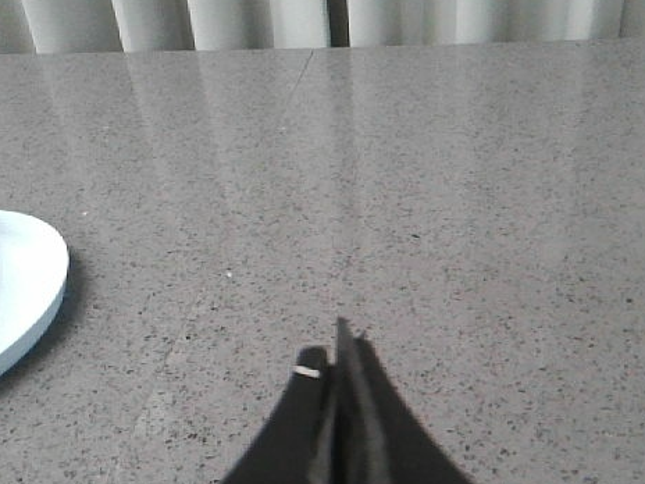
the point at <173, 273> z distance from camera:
41.5 cm.
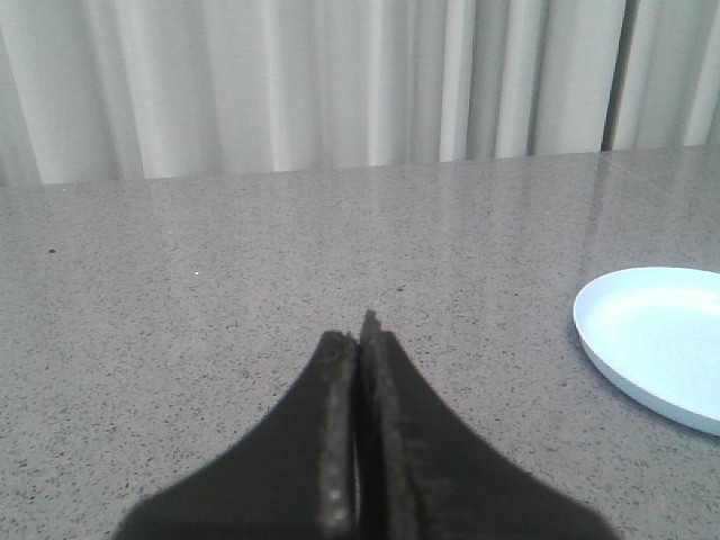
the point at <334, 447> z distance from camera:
7.4 cm.
